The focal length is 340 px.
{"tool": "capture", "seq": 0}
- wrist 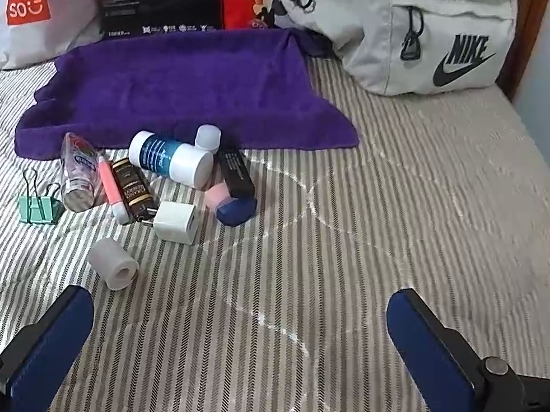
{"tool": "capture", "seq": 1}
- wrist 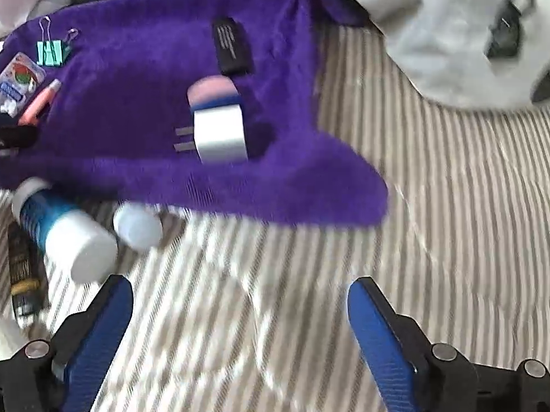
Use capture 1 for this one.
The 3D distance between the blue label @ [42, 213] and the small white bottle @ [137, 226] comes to 6.1 cm.
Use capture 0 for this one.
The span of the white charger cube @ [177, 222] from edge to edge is 3.5 cm.
